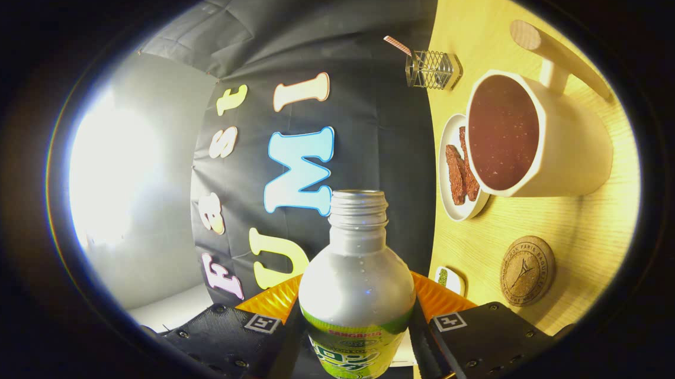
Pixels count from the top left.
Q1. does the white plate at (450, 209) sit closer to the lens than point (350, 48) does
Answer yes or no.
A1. yes

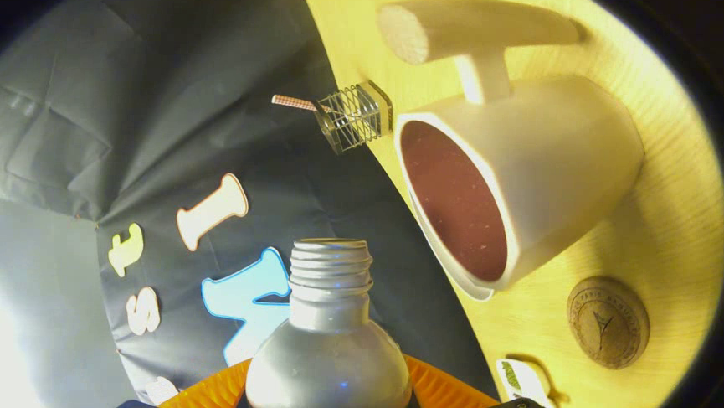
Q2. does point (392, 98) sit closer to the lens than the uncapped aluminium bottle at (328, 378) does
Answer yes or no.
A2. no

